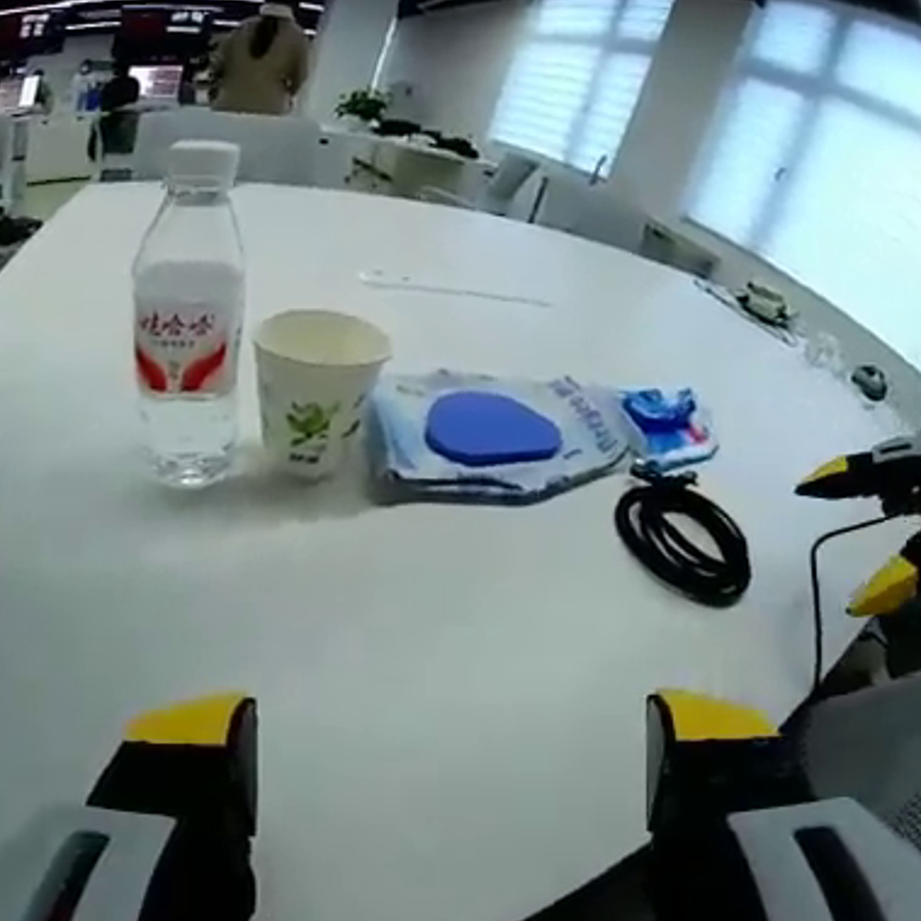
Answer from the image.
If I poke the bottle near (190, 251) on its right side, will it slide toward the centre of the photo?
no
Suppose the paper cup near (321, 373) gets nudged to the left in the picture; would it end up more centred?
no
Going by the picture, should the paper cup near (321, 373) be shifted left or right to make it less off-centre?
right
